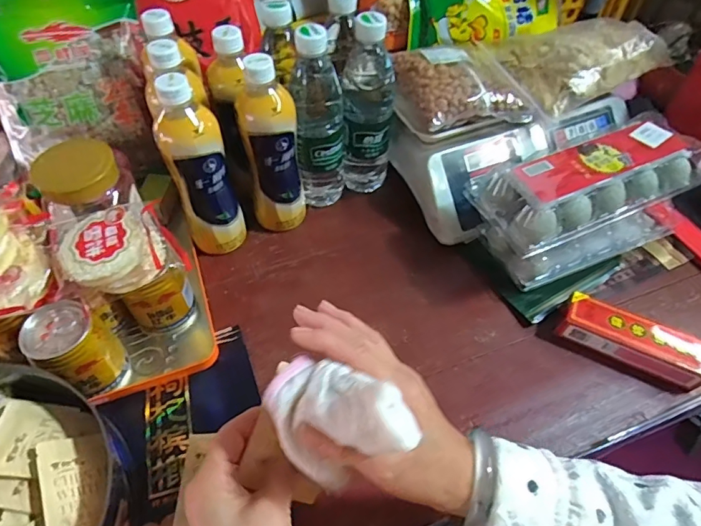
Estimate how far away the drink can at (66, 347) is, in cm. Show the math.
Edges: (28, 316), (124, 372)
Physical span: about 10.1 cm
Span in pixels = sqrt((124 - 28)^2 + (372 - 316)^2) = 111 px
Focal length: about 470 px
Depth = focal length * physical span / span in pixels = 470 * 10.1 / 111 = 42.8 cm
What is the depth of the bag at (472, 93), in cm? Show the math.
Edges: (394, 107), (534, 108)
Physical span: about 16.3 cm
Span in pixels = sqrt((534 - 394)^2 + (108 - 107)^2) = 140 px
Depth = focal length * physical span / span in pixels = 470 * 16.3 / 140 = 54.7 cm
